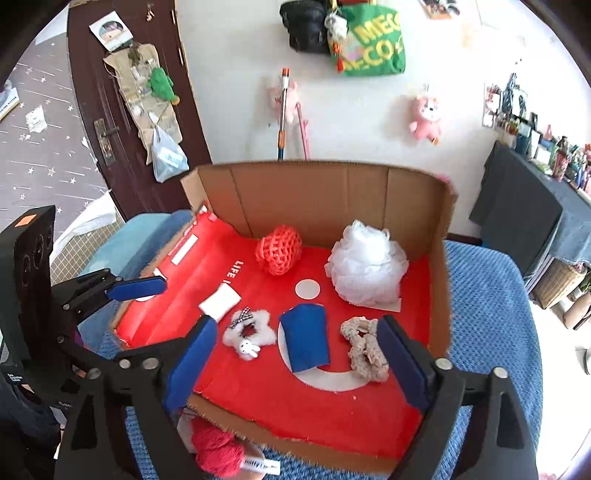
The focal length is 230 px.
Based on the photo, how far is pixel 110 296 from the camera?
0.483ft

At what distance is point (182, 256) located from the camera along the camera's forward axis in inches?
12.63

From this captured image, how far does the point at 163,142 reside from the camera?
94.8cm

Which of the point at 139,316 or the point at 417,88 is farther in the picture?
the point at 417,88

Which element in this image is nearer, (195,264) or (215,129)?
(195,264)

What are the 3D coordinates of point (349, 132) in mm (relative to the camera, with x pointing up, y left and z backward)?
(670, -286, -1066)

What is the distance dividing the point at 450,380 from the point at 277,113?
4.219 feet

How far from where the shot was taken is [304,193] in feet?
0.930

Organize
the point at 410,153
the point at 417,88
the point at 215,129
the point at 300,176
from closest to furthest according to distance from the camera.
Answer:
the point at 300,176 → the point at 417,88 → the point at 410,153 → the point at 215,129

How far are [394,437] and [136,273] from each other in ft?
1.563

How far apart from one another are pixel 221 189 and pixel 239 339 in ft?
0.737

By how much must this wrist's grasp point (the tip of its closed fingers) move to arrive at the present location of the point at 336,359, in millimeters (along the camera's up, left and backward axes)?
(-72, -41, -91)

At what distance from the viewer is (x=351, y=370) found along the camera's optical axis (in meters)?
0.207

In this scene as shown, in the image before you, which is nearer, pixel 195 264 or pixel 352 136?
pixel 195 264

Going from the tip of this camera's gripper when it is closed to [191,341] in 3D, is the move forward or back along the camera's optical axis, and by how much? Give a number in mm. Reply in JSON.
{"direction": "back", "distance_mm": 45}

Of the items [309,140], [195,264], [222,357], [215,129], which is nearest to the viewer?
[222,357]

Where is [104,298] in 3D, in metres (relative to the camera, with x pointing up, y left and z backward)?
(-0.036, 0.165, -0.141)

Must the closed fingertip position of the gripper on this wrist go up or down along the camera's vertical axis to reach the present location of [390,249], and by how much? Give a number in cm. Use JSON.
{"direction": "up", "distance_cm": 4.5}

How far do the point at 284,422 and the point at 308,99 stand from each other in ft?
4.246

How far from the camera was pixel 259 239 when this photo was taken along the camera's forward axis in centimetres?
37.8

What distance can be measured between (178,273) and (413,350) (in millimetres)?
322

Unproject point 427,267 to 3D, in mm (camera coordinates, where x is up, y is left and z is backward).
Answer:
(-15, -169, -256)

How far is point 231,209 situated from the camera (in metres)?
0.353

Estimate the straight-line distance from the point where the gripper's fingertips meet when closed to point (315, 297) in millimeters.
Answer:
153

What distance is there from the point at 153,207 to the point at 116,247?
2.590 feet

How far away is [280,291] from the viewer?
11.57 inches

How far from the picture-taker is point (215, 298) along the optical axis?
26.9 cm
